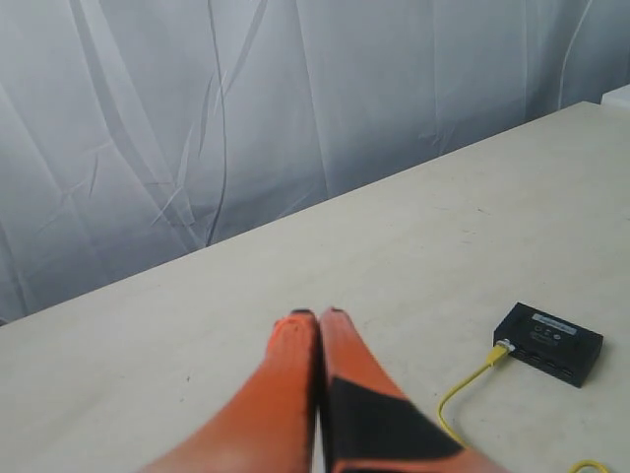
At what distance from the camera does the box at pixel column 548, row 343 appear (inches)? Digits only.
18.1
Need to know the nearer one: the surface at column 141, row 85 or the surface at column 367, row 17.
surface at column 141, row 85
Is the surface at column 255, row 341 or the surface at column 513, row 61 the nearer one?
surface at column 255, row 341
